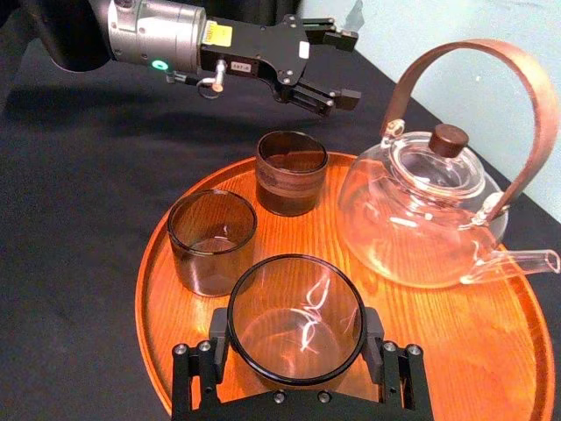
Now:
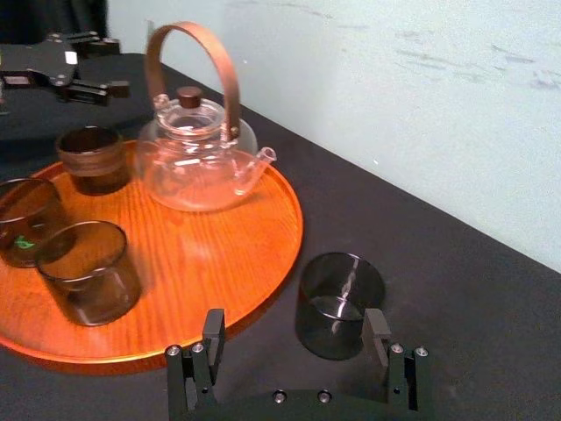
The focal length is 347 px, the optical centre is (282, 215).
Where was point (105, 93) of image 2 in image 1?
[332, 103]
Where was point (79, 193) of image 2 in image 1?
[260, 205]
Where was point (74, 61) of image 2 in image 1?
[306, 55]
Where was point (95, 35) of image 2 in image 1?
[331, 23]
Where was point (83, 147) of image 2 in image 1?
[279, 153]
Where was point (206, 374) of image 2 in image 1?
on the gripper
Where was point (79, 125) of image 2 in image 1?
[267, 112]
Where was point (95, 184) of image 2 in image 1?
[284, 205]
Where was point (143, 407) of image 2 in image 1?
out of view
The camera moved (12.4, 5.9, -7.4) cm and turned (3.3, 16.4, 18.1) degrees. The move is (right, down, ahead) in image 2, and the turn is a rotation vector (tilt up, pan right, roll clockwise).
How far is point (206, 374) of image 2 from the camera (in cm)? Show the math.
Same point in image 1: it moves with the camera, so can't triangulate
Depth by eye ≈ 14.4 cm
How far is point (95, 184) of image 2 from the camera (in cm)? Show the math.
Same point in image 1: (284, 205)
Lens distortion: small
Without the rotation = (284, 205) rotated by (-3.3, -16.4, -18.1) degrees = (184, 241)
Disparity in x = 184 - 95 = 89 px
Pixels from centre = 184 - 282 = -98 px
Depth = (focal length · move right - pixels from centre · move ahead) / disparity = (347 · 12.4 - (-98) · (-7.4)) / 89 = (4302.8 - 725.2) / 89 = 3577.6 / 89 = 40.2 cm
